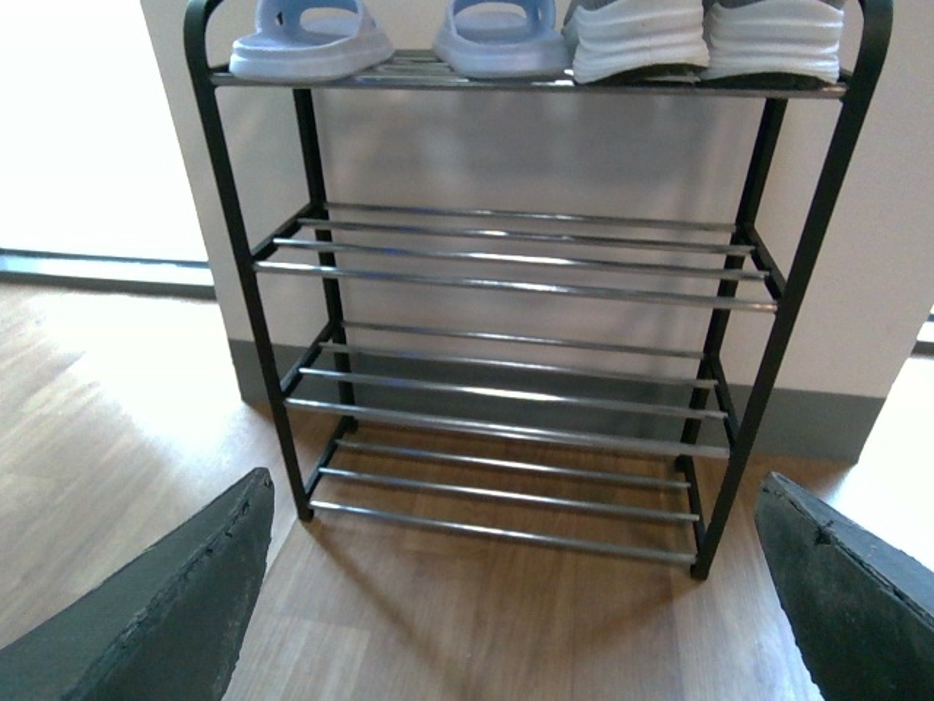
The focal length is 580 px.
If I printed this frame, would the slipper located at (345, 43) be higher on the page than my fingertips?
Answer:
Yes.
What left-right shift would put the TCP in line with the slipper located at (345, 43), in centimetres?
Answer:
10.2 cm left.
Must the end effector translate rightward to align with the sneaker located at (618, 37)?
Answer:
Yes.
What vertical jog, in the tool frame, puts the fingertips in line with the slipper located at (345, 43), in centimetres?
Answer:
5.7 cm up.
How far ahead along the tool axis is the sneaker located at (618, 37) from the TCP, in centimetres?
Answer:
~35.0 cm.
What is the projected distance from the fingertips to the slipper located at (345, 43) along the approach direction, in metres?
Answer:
~0.423 m.
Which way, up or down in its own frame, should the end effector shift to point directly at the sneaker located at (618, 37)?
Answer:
Up.
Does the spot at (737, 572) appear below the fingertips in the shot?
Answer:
Yes.
